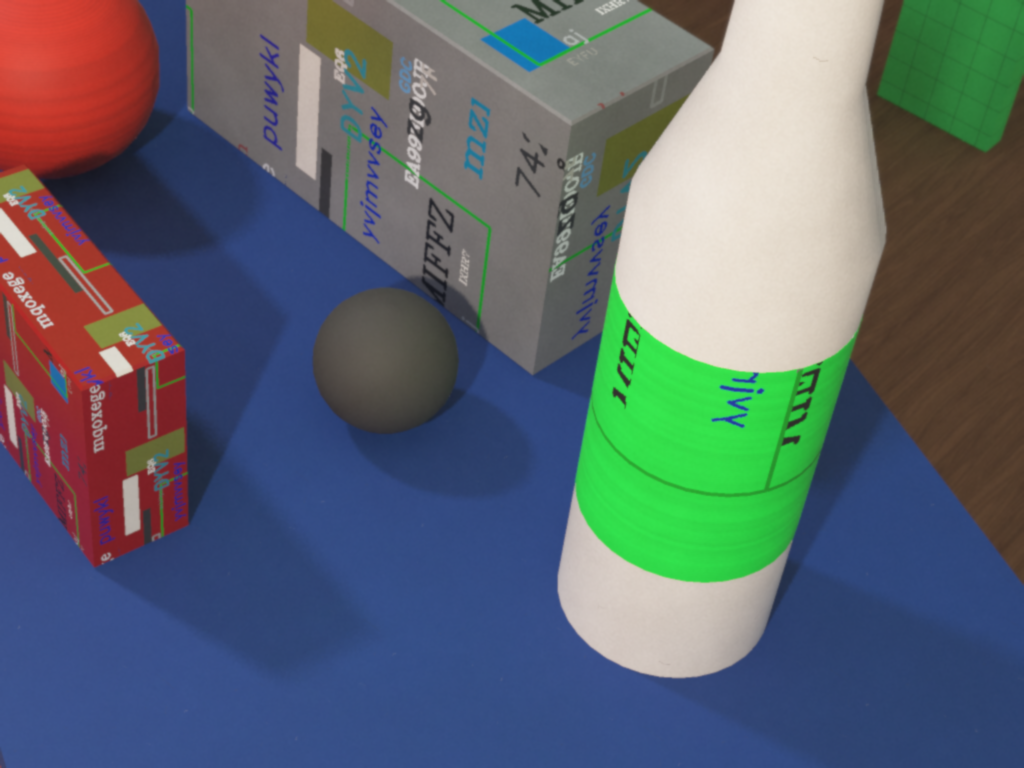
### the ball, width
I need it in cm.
4.2 cm

